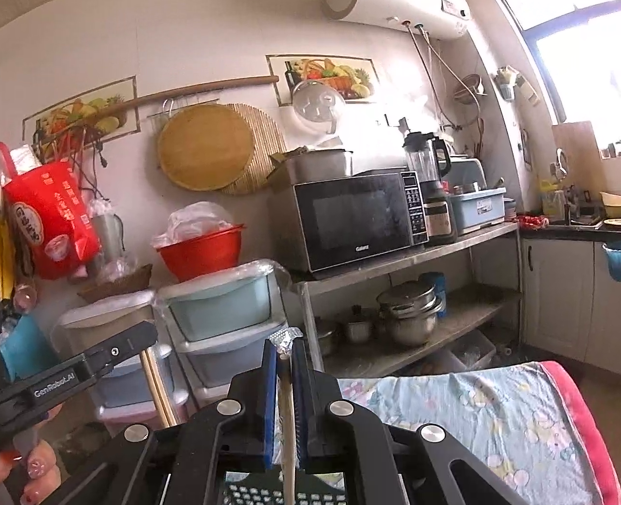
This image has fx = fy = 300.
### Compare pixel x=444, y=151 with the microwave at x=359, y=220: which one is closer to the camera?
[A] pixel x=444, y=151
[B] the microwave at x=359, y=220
[B] the microwave at x=359, y=220

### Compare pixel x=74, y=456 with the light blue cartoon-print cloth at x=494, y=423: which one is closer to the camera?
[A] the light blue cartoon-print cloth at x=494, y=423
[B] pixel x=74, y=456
[A] the light blue cartoon-print cloth at x=494, y=423

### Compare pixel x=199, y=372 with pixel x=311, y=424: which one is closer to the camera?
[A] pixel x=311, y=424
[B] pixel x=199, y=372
[A] pixel x=311, y=424

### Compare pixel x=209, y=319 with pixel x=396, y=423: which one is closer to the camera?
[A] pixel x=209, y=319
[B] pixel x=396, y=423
[B] pixel x=396, y=423

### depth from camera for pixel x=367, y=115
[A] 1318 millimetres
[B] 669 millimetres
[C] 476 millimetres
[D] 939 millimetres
[A] 1318 millimetres

